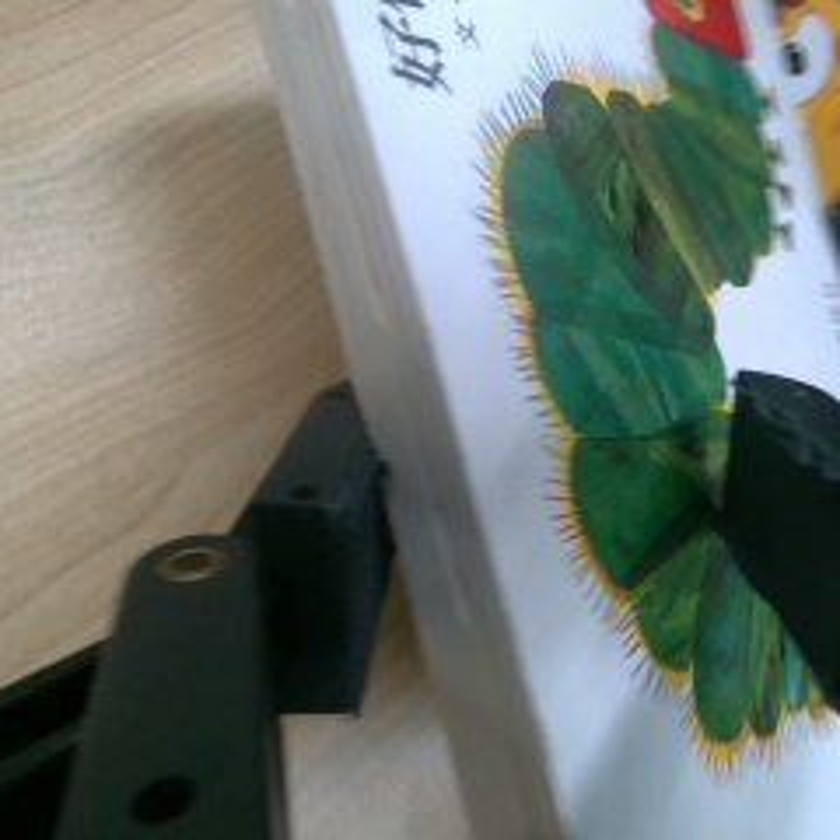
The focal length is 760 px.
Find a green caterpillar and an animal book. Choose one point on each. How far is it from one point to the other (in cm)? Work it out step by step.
Green caterpillar: pixel (631, 169), depth: about 12.9 cm
Animal book: pixel (579, 159), depth: about 12.0 cm
Difference across the image: about 1.0 cm
Depth difference = 12.9 - 12.0 = 0.9 cm
Straight-line distance = sqrt(difference across the image^2 + depth difference^2) = sqrt(1.0^2 + 0.9^2) = 1.3 cm
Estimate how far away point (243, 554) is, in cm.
7.1
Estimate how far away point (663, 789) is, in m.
0.109
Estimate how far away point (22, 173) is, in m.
0.133
